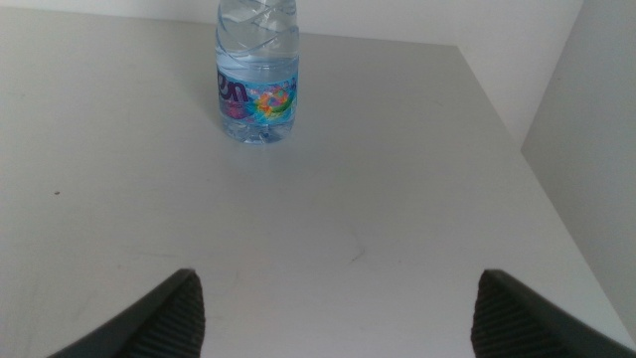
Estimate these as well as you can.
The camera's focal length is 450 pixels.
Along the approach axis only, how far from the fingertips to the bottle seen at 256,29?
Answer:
9.4 in
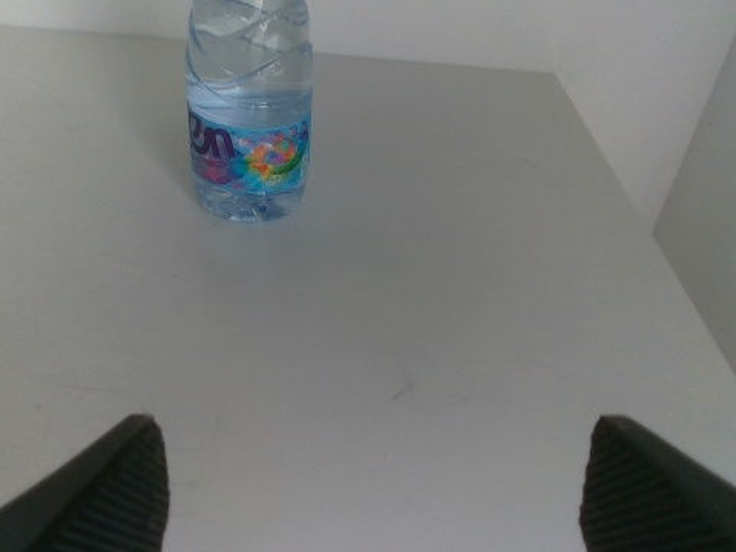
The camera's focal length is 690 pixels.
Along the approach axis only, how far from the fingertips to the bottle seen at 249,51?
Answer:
9.5 in
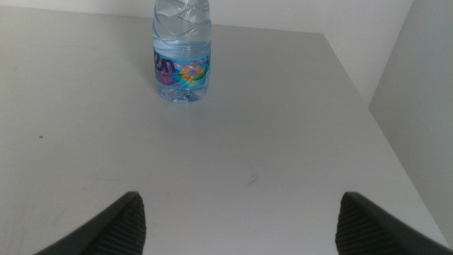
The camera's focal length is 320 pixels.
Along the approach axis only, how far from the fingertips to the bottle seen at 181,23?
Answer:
9.5 in
